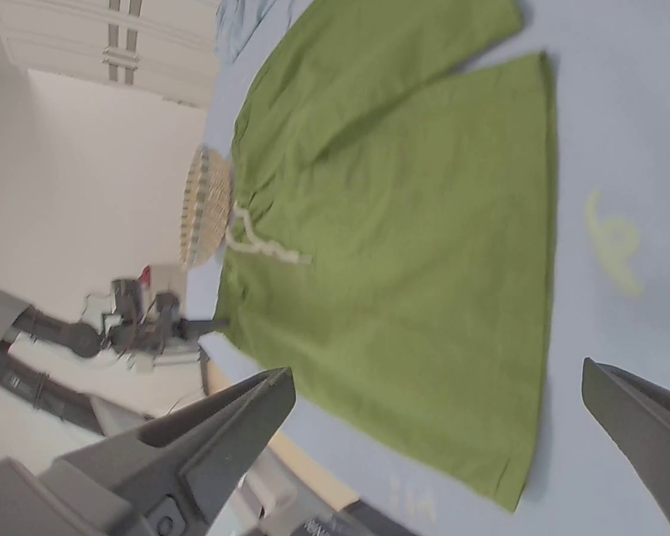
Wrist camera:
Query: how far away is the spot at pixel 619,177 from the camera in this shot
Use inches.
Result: 3.8
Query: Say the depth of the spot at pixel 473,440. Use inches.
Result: 6.4
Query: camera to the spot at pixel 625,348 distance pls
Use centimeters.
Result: 9.9
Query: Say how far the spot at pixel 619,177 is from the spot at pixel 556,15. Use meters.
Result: 0.110
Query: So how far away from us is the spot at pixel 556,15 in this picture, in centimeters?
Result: 11.2
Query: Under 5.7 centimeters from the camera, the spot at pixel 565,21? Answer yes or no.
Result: no
